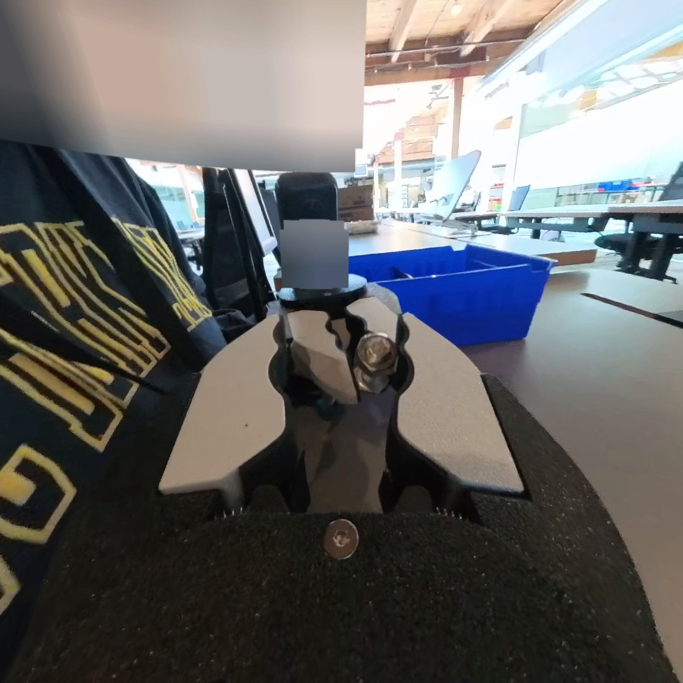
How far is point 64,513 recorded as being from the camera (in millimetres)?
94

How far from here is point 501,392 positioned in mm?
83

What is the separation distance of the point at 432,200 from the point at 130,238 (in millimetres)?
1215

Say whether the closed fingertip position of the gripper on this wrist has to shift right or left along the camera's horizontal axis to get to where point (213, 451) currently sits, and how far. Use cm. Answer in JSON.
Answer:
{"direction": "left", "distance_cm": 2.9}

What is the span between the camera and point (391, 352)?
0.12 meters

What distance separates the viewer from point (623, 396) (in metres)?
0.27

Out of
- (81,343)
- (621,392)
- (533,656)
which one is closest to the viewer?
(533,656)

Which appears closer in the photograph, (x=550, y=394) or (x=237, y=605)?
(x=237, y=605)

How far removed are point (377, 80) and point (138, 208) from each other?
6.52m

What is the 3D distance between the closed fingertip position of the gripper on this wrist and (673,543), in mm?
217

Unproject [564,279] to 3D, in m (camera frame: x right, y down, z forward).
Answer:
(0.480, -0.135, 0.619)

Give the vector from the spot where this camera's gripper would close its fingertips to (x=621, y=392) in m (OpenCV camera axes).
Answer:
(0.265, 0.058, 0.128)

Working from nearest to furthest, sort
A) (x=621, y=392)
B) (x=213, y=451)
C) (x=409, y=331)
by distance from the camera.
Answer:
(x=213, y=451) < (x=409, y=331) < (x=621, y=392)

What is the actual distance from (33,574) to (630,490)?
0.966 feet

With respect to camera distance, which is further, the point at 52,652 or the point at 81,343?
the point at 81,343

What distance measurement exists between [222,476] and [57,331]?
0.396 feet

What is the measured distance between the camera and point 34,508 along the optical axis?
8.8 cm

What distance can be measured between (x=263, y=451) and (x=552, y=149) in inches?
269.21

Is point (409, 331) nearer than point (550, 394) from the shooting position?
Yes

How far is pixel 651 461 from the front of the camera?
0.659 ft

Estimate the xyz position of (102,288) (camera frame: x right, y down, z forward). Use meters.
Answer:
(-0.134, -0.030, 0.161)

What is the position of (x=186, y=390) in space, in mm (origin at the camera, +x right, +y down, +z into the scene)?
(-45, 14, 84)

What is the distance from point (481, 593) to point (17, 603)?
12.0 cm

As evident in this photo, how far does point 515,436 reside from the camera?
0.07m

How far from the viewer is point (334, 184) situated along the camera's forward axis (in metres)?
0.21

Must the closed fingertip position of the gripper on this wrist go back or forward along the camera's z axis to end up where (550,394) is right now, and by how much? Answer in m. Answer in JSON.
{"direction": "forward", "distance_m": 0.134}

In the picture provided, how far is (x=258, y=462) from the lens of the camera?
65mm
